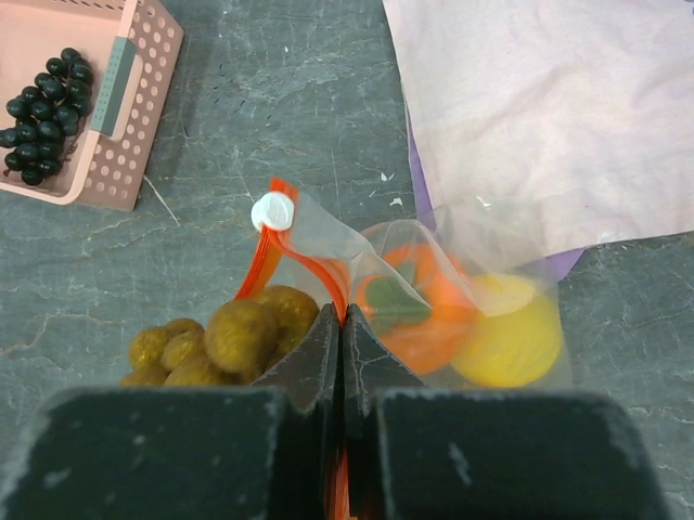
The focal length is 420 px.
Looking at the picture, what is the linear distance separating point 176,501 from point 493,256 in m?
0.341

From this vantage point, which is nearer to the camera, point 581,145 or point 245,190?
point 581,145

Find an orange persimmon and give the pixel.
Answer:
(413, 309)

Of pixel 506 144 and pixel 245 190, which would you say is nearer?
pixel 506 144

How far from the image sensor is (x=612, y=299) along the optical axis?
32.8cm

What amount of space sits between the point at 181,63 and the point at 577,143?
1.226ft

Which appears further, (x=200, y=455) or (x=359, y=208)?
(x=359, y=208)

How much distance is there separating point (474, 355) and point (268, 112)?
28.3 cm

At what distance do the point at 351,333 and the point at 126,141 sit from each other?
354mm

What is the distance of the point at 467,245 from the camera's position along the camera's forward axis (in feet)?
1.141

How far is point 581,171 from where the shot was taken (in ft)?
1.082

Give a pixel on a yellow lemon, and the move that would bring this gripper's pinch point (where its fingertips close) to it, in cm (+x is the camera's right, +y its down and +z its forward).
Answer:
(510, 338), offset (12.9, 4.3, 17.9)

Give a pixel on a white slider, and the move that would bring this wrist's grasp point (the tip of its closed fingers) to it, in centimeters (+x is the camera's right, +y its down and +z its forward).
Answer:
(273,211), offset (-2.5, -3.5, 0.8)

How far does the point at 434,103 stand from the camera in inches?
14.04

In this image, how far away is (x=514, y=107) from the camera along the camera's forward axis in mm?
340

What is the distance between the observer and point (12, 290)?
17.28 inches

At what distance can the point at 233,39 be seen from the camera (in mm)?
412

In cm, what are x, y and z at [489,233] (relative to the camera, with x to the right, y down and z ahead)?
(11.6, -2.3, 34.5)

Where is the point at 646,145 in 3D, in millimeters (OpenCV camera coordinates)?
(229, -88, 320)

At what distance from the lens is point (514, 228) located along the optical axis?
1.115 ft
